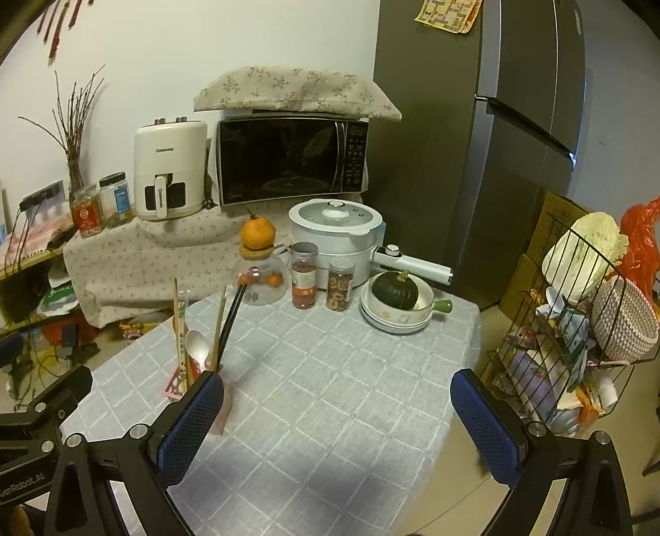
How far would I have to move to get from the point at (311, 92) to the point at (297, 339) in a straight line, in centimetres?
Around 63.6 centimetres
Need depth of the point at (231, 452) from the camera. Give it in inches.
Around 12.7 inches
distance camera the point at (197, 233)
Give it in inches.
Around 29.4 inches
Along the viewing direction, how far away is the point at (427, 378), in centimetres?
Around 47.2 centimetres
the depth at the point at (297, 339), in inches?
Around 21.4 inches
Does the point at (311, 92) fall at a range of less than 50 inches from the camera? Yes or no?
Yes
